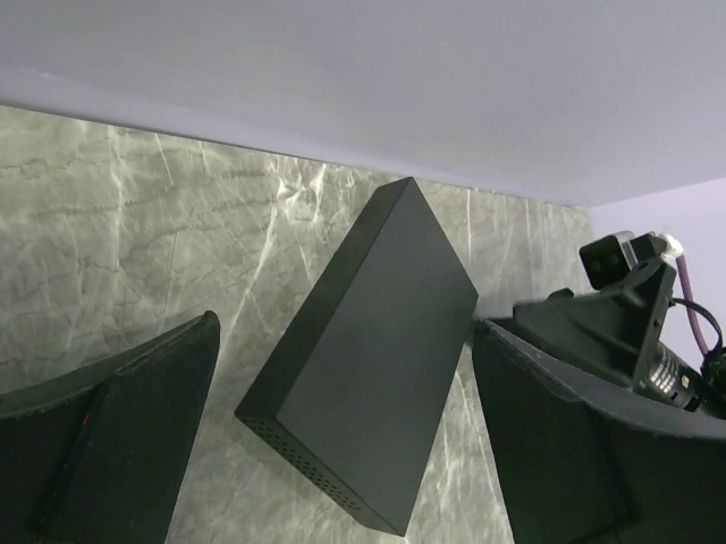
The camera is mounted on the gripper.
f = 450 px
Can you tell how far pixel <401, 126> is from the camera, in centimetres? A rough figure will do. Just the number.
22

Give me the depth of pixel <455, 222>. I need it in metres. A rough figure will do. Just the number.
0.35

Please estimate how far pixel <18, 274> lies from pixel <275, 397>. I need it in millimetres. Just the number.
90

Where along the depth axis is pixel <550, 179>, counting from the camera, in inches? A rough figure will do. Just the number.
17

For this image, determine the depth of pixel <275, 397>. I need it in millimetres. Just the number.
166

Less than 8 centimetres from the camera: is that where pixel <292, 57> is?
no

